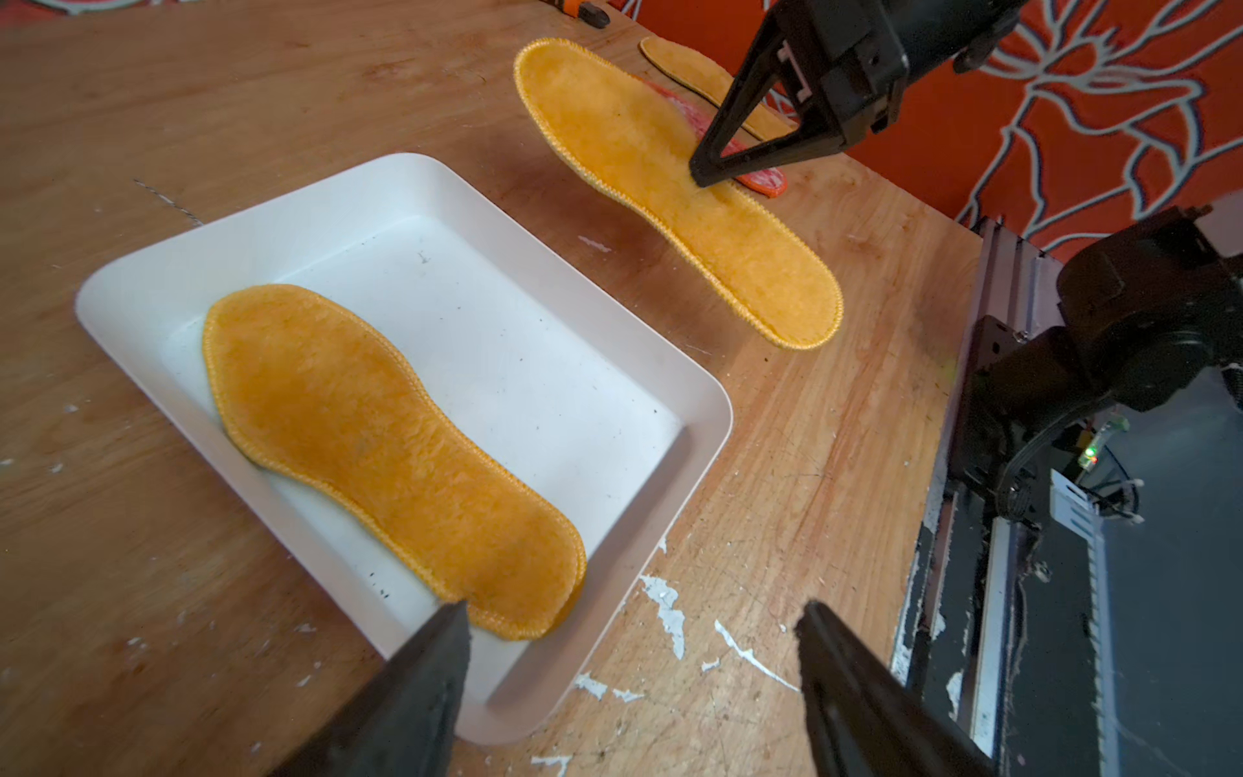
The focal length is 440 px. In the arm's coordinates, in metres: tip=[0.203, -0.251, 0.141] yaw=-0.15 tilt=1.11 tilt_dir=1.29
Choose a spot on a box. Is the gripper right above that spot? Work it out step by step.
Box: pixel (713, 416)
Going straight down, the gripper lands at: (572, 659)
Error right in the image ≈ 0.074 m
Error up in the image ≈ 0.113 m
Image right, in the arm's axes = (cos(yaw), sin(yaw)) = (cos(-0.15), sin(-0.15)) = (0.989, -0.149)
Image up, in the arm's axes = (-sin(yaw), cos(yaw)) = (0.149, 0.989)
Move = error right × image right + error up × image up = 0.074 × (0.989, -0.149) + 0.113 × (0.149, 0.989) = (0.090, 0.101) m
Target = tip + move = (0.203, -0.251) + (0.090, 0.101) = (0.293, -0.150) m
Length of the move = √(0.090² + 0.101²) = 0.135 m
Lined up (within 0.02 m)? 0.135 ≥ 0.02, so no
